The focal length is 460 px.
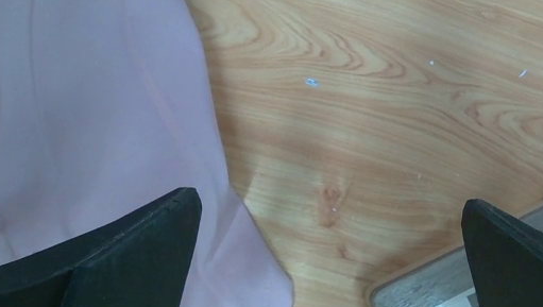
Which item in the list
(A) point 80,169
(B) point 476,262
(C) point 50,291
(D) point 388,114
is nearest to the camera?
(C) point 50,291

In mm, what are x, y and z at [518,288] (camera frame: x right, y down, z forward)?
(56, 31, 98)

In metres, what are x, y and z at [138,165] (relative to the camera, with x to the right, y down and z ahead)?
(-0.068, 0.006, 0.248)

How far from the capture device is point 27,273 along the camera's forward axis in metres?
0.086

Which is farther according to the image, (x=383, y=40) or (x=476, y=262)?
(x=383, y=40)

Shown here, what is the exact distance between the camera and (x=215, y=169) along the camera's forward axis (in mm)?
249

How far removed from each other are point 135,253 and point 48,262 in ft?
0.065

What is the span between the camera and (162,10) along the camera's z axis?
267mm

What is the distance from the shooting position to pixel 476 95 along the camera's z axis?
0.967ft

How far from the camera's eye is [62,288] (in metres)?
0.083

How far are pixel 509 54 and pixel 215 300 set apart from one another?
249 millimetres

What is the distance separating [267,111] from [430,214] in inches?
4.92

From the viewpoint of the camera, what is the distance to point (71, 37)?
0.245m

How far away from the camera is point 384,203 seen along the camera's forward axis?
28.8 centimetres

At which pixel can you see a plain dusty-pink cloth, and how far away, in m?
(11, 80), 0.230 m

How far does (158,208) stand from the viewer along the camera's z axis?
129 mm

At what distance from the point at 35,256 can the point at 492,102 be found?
0.282 m

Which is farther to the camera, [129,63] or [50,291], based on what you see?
[129,63]
